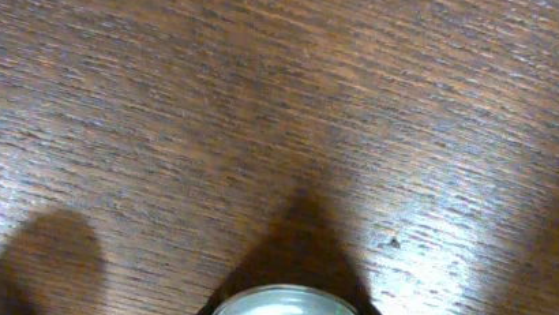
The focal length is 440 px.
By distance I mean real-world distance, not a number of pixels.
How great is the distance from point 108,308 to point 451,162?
77 mm

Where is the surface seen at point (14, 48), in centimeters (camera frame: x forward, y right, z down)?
(7.4, -4.3, -1.8)

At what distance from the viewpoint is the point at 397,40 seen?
7.1 centimetres

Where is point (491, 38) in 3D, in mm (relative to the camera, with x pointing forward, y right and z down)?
(71, 34, -19)

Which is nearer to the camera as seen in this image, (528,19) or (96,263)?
(528,19)

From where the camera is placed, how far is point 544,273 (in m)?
0.09

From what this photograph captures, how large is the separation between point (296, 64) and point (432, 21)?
0.89 inches

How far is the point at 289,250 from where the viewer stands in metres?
0.09

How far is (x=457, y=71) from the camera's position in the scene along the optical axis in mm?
73

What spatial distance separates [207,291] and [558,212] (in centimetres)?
7.1

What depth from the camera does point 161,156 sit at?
3.17 inches

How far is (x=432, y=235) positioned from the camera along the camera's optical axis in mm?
86

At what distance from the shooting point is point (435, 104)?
0.07 m

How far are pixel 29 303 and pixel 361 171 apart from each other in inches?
2.99

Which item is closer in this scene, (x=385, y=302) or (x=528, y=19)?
(x=528, y=19)

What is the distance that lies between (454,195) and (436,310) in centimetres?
2.8

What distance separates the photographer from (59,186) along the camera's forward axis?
84 mm

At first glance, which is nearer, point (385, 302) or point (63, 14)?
point (63, 14)

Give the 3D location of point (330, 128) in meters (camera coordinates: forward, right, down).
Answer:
(0.078, 0.009, -0.005)

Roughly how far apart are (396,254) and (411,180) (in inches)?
0.65

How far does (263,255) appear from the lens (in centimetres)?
8.8
